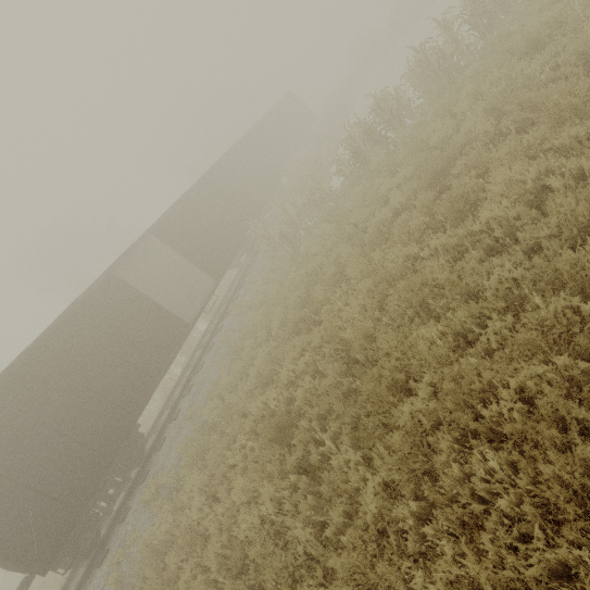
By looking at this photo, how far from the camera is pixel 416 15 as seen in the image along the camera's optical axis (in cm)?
3393

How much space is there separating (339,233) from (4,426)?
1025 cm

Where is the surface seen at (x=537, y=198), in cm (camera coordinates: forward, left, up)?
(527, -349, 140)

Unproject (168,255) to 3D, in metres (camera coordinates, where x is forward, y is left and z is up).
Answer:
(18.53, 6.87, 2.12)

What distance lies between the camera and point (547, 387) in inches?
118

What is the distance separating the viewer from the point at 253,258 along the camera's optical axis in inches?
746

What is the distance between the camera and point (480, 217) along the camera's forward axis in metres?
5.38

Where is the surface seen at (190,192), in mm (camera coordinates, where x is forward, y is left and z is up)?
(17101, 5213, 5059)

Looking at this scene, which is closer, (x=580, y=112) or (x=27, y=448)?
(x=580, y=112)

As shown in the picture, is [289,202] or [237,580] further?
[289,202]

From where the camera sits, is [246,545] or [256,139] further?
[256,139]

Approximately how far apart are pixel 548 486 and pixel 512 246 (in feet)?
10.8

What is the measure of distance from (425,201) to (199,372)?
974 cm

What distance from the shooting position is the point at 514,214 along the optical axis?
4954 millimetres

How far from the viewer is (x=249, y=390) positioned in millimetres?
9093

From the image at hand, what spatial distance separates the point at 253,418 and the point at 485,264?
5221 mm

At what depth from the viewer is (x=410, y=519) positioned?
3.51 metres

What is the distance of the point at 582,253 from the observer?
382 centimetres

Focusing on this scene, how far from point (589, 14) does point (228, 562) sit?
11543mm

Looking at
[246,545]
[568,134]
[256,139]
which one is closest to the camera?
[246,545]

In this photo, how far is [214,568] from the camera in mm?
5113

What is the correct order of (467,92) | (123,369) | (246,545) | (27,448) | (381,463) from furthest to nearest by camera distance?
(123,369) > (467,92) > (27,448) > (246,545) > (381,463)
